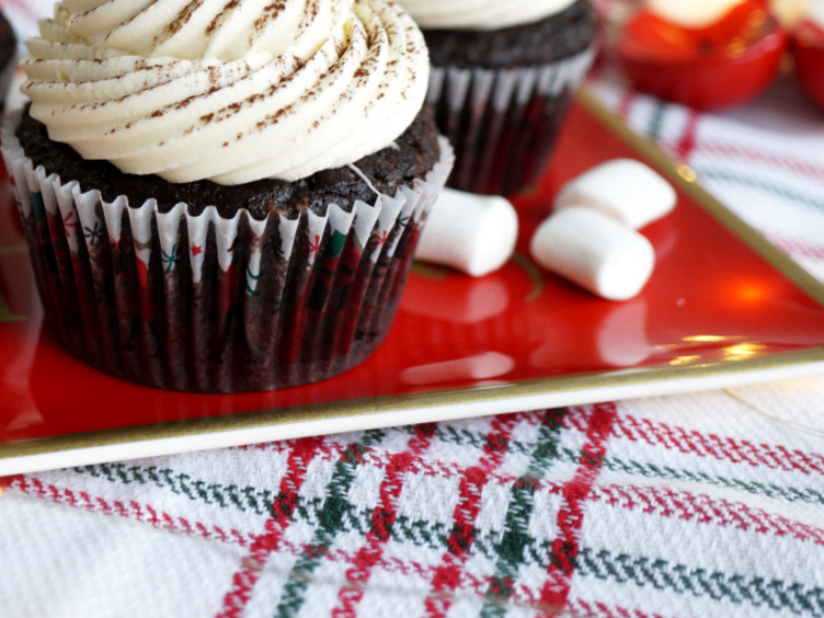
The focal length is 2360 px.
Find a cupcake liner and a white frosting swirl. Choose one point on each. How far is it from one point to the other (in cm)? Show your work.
Cupcake liner: pixel (216, 282), depth ≈ 37.1 cm
White frosting swirl: pixel (226, 68), depth ≈ 36.3 cm
Offset in the image plane ≈ 3.4 cm
Depth offset = 37.1 − 36.3 = 0.8 cm
Distance = √(offset in the image plane² + depth offset²) = √(3.4² + 0.8²) = 3.5 cm
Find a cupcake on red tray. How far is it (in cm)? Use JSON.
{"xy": [226, 140], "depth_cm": 36.1}
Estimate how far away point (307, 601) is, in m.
0.344
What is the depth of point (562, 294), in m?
0.406
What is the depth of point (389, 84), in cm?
37.5
